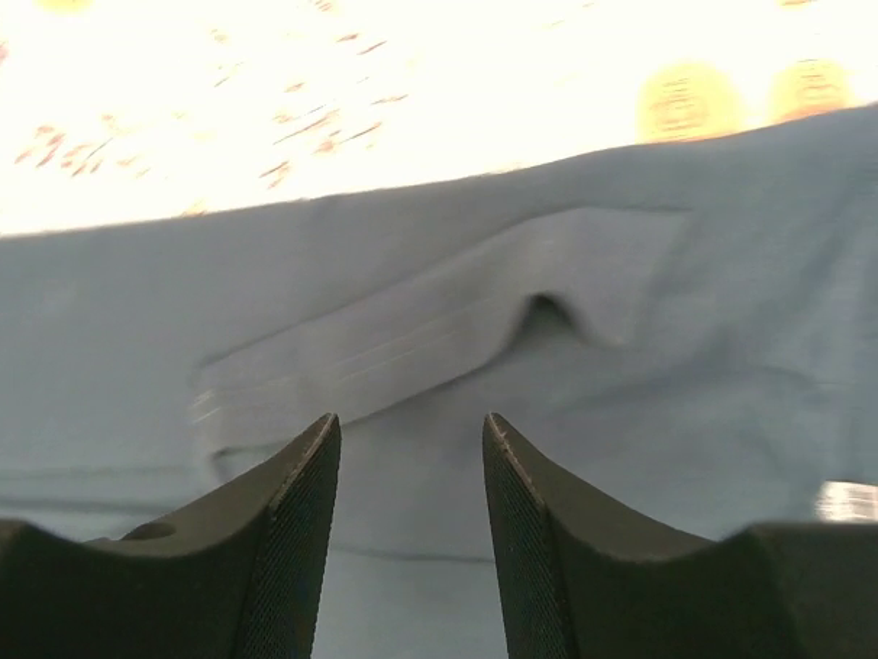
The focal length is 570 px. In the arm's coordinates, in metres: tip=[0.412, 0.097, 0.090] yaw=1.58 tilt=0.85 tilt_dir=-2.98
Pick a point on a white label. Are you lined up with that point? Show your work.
White label: pixel (846, 503)
Spot straight below the gripper: (446, 396)
Gap right in the picture ≈ 0.145 m
Gap up in the picture ≈ -0.036 m
Picture right, in the arm's axes = (cos(yaw), sin(yaw)) = (cos(1.58), sin(1.58)) = (-0.009, 1.000)
Picture up, in the arm's axes = (-sin(yaw), cos(yaw)) = (-1.000, -0.009)
Move = gap right × picture right + gap up × picture up = 0.145 × (-0.009, 1.000) + (-0.036) × (-1.000, -0.009) = (0.035, 0.145) m
New position = tip + move = (0.412, 0.097) + (0.035, 0.145) = (0.447, 0.242) m
Length of the move = √(0.035² + 0.145²) = 0.149 m
Lined up (within 0.02 m)? 0.149 ≥ 0.02, so no
